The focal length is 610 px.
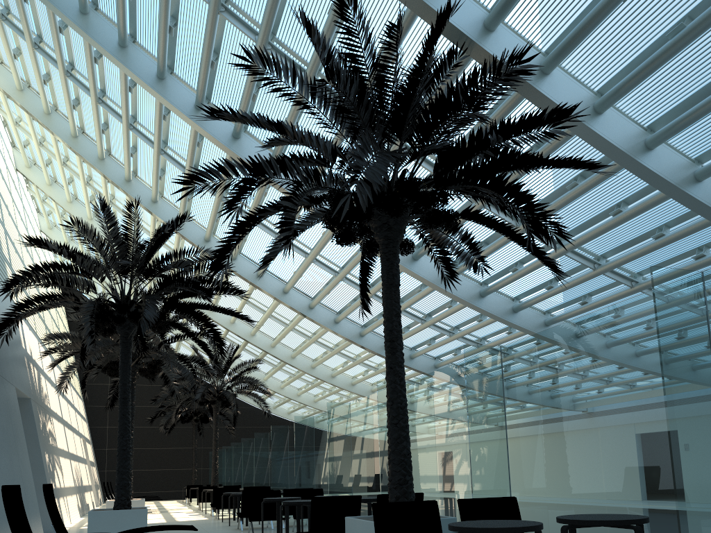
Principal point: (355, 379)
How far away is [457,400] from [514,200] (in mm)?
2808

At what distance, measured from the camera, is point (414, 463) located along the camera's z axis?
959 centimetres

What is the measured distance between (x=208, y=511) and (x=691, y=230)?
1726cm

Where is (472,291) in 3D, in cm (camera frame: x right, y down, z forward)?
(281, -212, 1456)

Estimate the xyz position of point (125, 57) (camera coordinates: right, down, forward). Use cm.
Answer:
(-480, -672, 1263)

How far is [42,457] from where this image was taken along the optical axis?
14.6 meters

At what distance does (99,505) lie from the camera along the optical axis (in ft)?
97.4

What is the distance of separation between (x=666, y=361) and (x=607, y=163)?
656 centimetres

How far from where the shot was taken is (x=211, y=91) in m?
12.9

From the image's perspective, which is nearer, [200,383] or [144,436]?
[200,383]

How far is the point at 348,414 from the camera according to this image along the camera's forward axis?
12.6 metres

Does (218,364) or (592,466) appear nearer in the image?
(592,466)

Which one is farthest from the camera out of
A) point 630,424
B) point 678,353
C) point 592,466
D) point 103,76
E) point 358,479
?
point 103,76

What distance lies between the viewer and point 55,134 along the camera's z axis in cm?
1784

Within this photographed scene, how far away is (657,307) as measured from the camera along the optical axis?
4.52 metres

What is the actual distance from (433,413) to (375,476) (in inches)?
104

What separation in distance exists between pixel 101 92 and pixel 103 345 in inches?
255

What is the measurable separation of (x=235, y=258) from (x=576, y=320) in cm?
1450

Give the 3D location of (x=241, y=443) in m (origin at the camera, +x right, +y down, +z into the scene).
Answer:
(-4.32, 2.46, 23.03)

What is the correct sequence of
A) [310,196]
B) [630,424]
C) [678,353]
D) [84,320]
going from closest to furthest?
[678,353], [630,424], [310,196], [84,320]

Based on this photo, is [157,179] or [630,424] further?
[157,179]

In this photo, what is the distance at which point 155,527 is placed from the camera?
911cm

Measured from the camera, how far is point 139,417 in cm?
3509
